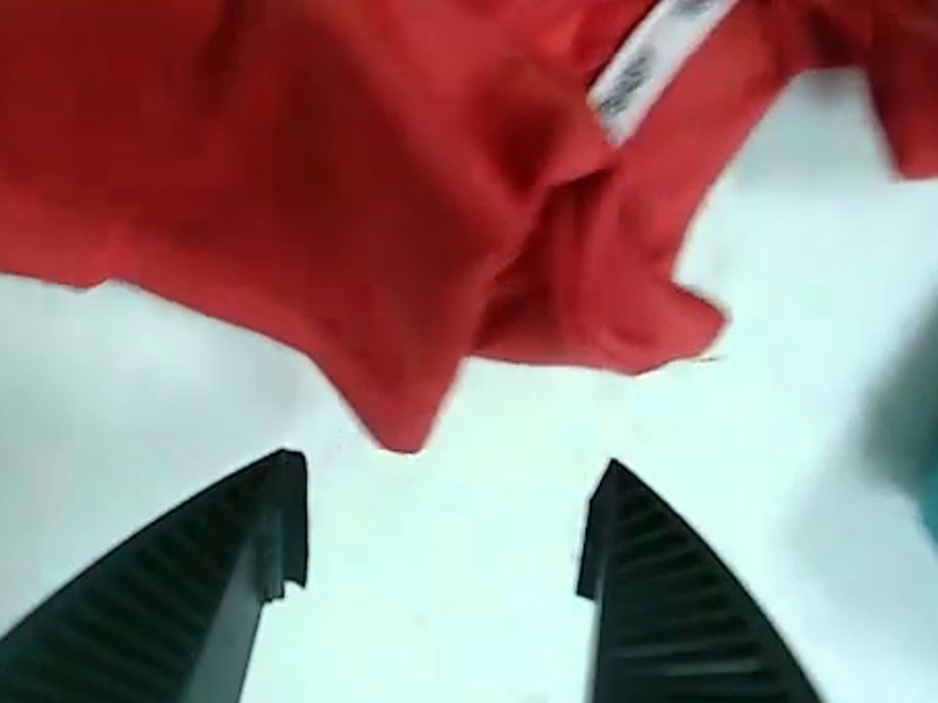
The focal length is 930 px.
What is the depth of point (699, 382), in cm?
17.7
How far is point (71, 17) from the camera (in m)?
0.145
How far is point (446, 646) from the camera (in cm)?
19.6
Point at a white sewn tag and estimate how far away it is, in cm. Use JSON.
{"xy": [648, 60], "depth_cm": 15.4}
